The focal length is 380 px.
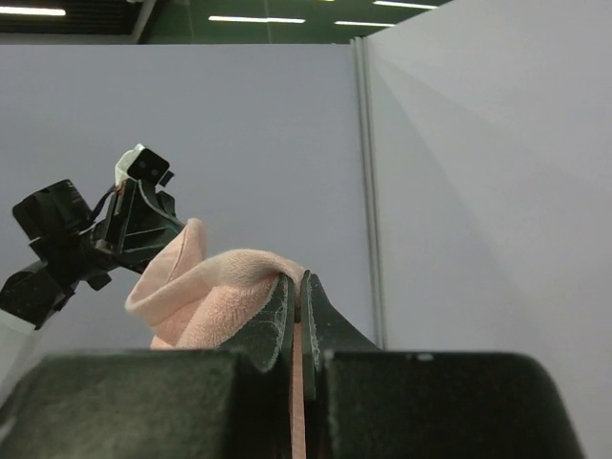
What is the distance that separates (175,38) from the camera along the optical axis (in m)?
2.580

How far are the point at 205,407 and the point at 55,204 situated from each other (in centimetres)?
48.5

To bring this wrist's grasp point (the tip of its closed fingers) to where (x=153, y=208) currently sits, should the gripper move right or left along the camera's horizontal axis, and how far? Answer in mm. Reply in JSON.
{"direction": "left", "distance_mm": 159}

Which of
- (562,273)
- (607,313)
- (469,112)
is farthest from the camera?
(469,112)

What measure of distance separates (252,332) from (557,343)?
31.83 inches

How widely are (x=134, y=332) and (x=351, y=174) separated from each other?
26.49 inches

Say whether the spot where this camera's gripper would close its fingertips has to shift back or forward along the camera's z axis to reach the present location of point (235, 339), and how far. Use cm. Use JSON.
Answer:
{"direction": "back", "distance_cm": 6.5}

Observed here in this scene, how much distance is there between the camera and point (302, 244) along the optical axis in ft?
3.328

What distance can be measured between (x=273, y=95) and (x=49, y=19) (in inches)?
109.90

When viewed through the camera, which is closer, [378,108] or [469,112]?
[469,112]

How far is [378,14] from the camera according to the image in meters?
2.860

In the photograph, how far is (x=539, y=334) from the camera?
28.63 inches

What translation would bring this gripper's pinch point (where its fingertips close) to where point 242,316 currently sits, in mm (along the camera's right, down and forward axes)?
(-23, 14, 0)

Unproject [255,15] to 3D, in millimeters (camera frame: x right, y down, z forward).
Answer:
(-323, -1428, 2468)

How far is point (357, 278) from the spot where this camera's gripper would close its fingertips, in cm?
99.8

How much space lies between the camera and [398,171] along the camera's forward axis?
0.968m

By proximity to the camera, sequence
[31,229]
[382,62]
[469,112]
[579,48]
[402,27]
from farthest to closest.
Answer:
[382,62] → [402,27] → [469,112] → [579,48] → [31,229]

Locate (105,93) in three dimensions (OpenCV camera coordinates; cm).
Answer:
(-41.1, -28.4, 76.6)

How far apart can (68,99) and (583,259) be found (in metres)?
1.006

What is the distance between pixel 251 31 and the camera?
8.135 ft

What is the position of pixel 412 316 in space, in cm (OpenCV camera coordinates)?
(30.6, 24.4, 105.2)

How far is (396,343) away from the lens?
1.146 metres

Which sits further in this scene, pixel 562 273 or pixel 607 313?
pixel 562 273

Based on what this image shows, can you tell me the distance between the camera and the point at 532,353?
75.1 centimetres

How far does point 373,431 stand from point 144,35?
347.0 centimetres

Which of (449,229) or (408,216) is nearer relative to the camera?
(449,229)

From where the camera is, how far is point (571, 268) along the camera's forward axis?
0.649 metres
